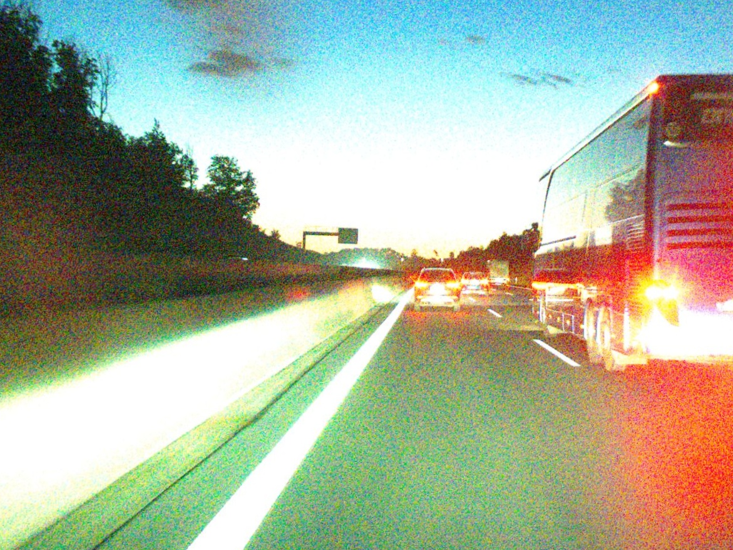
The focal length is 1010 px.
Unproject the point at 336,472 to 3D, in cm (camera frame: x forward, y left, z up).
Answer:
(758, 22, -140)

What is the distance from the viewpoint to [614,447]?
27.8 feet

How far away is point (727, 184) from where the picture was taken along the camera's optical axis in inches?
457

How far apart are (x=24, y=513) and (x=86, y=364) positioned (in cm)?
171

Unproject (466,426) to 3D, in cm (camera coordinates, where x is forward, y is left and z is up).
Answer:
(983, -98, -141)

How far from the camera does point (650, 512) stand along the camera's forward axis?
248 inches

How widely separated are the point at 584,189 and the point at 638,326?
511 centimetres

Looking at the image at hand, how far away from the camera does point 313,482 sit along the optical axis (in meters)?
7.22

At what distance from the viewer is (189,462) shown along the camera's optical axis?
8195 mm

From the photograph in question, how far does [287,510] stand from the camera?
638 cm

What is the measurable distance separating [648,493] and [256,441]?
3.50m

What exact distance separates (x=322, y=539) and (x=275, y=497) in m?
1.02

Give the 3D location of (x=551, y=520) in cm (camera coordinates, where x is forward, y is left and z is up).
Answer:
(608, -112, -142)

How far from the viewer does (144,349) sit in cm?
895

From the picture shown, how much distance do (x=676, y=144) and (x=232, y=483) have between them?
23.0 ft

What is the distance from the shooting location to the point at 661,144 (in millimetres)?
11710

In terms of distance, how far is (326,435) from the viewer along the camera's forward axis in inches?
370

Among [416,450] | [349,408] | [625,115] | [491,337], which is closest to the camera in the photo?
[416,450]

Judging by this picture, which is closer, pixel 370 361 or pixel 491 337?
pixel 370 361

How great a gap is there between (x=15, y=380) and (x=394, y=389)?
7.04 meters

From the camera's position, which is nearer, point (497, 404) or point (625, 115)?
point (497, 404)

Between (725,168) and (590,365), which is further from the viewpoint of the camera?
(590,365)

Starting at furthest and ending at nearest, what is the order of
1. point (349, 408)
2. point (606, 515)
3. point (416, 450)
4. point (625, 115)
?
point (625, 115)
point (349, 408)
point (416, 450)
point (606, 515)
